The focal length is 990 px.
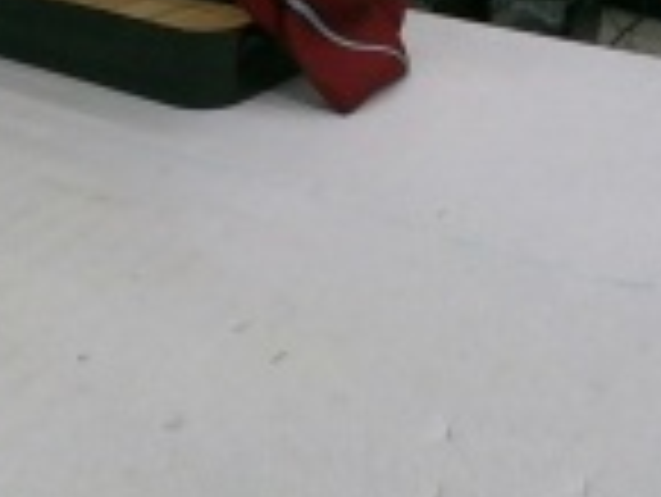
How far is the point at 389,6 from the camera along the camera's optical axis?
393mm

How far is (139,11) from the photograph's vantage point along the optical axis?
435 millimetres

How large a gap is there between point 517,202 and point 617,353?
78mm

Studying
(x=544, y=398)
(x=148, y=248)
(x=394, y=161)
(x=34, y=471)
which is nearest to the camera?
(x=34, y=471)

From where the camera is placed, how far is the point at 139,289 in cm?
25.0

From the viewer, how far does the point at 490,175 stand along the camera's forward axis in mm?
323

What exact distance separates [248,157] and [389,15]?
4.13 inches

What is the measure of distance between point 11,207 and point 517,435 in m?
0.160

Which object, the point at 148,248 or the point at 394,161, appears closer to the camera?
the point at 148,248

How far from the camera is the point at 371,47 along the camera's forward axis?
0.376m

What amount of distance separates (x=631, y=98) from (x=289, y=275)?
193mm

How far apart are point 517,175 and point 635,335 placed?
90 millimetres

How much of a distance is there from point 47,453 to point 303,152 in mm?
160

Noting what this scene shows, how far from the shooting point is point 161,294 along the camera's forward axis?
0.818ft

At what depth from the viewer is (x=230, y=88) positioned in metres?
0.358

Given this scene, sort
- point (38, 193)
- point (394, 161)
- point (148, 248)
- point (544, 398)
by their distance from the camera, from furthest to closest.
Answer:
point (394, 161) > point (38, 193) > point (148, 248) > point (544, 398)

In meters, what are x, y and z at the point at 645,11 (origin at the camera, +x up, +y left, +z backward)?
(0.664, -0.868, -2.812)

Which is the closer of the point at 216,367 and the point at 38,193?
the point at 216,367

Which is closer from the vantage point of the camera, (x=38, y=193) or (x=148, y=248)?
(x=148, y=248)

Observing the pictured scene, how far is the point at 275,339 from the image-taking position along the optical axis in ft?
0.772

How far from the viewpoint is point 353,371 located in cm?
22.5

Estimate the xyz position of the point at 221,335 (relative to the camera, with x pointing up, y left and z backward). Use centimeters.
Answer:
(-2.0, 2.6, -23.5)

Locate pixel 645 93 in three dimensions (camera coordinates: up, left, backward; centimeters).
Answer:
(6.1, -12.1, -39.5)
